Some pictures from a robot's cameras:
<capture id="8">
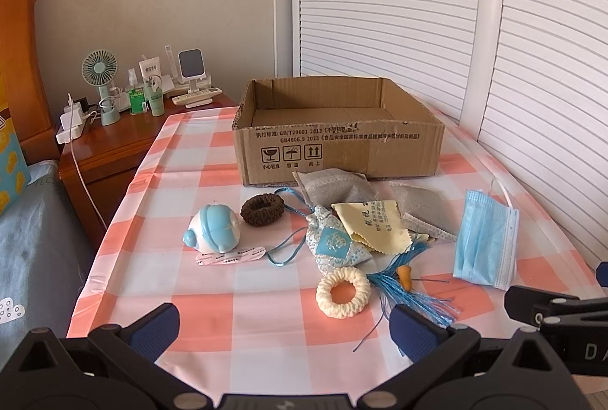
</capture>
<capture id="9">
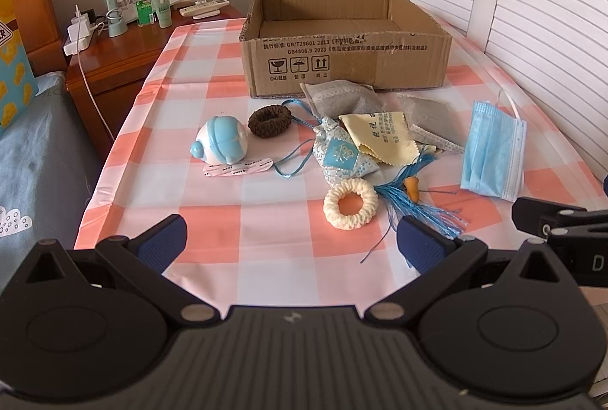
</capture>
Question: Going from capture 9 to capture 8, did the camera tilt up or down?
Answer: up

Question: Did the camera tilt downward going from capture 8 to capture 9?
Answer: yes

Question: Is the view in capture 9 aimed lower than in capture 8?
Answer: yes

